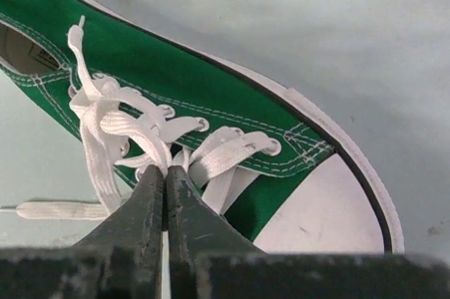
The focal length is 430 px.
**Question:** In this image, how far are the gripper's fingertips from the shoe (inches)?
**Answer:** 2.5 inches

